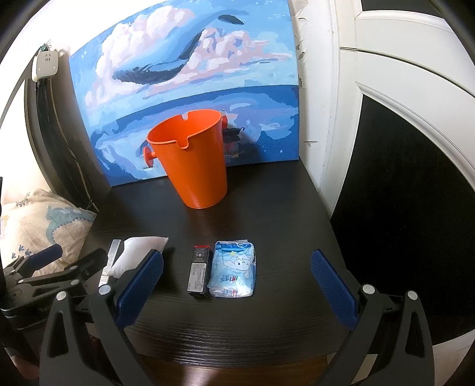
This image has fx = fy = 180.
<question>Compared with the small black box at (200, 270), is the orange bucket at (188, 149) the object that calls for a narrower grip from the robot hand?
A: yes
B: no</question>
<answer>B</answer>
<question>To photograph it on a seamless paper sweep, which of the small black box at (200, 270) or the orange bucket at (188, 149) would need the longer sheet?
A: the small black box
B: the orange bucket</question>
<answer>B</answer>
